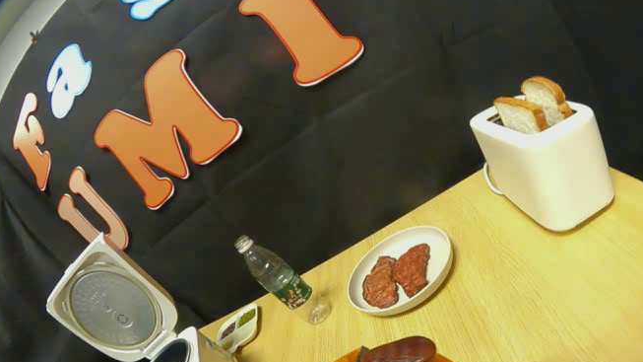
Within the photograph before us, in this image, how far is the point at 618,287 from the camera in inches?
7.37

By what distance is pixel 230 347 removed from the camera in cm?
61.4

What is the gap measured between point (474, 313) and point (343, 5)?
669 millimetres

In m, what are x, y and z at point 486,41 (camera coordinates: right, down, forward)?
(0.333, -0.353, 0.553)

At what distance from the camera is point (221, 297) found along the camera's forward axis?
86.4cm

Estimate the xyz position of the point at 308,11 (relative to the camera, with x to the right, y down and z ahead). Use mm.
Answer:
(-47, -407, 584)

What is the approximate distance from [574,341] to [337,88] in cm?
62.9

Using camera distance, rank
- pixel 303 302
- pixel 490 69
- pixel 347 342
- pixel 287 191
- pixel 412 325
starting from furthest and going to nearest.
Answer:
pixel 287 191
pixel 490 69
pixel 303 302
pixel 347 342
pixel 412 325

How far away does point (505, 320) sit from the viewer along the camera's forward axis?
10.54 inches

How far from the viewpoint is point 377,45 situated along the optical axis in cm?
59.6

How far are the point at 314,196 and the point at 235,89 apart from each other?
0.330 metres

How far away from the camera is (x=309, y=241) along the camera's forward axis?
766 mm

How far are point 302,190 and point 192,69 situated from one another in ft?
1.367

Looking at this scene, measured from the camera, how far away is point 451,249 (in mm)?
424

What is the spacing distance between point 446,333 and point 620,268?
0.222 meters

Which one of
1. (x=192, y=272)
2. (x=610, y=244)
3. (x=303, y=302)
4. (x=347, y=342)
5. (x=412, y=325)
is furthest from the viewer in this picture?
(x=192, y=272)

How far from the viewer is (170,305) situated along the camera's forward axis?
50.3 centimetres

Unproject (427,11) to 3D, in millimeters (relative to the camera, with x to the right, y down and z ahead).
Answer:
(198, -414, 552)

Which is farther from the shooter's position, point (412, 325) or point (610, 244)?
point (412, 325)

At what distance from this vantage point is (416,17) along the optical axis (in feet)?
1.842

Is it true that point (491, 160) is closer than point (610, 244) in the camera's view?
No

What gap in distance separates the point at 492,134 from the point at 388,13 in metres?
0.405

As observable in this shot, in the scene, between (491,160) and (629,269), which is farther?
(491,160)
